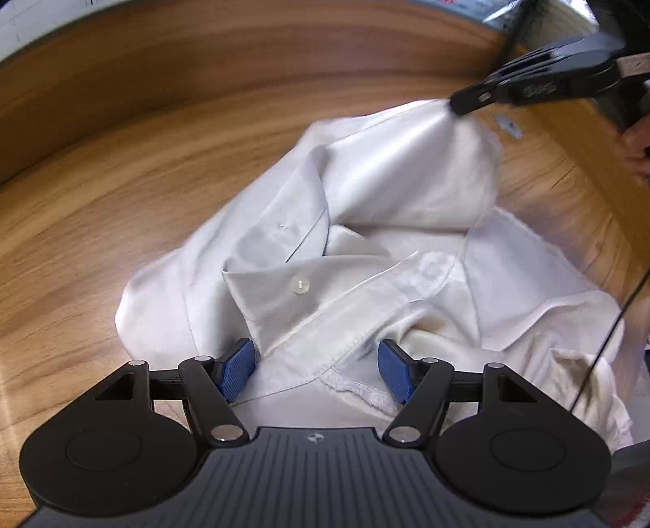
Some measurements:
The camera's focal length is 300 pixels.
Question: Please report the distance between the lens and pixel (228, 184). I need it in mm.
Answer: In camera coordinates, pixel (228, 184) has a depth of 255 millimetres.

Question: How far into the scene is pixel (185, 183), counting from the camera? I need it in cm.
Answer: Pixel (185, 183) is at a depth of 24.8 centimetres.

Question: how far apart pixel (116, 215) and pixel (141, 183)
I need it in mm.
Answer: The actual distance between pixel (116, 215) and pixel (141, 183) is close to 40 millimetres.

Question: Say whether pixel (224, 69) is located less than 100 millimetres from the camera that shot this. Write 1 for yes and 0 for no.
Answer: 0

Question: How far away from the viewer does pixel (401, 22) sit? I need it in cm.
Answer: Looking through the camera, pixel (401, 22) is about 29.3 centimetres away.

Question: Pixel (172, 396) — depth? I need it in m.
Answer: Along the camera's viewing axis, pixel (172, 396) is 0.088 metres out.

